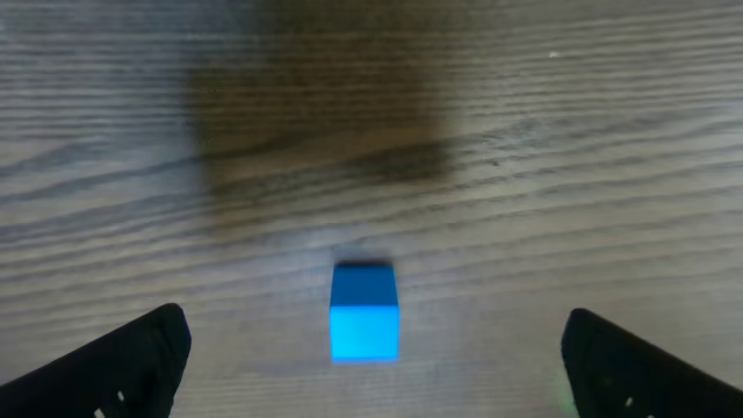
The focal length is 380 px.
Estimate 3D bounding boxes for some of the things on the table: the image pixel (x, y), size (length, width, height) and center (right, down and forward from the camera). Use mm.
- blue cube: [363, 310], [28, 26, 26], [-3, 41, 155] mm

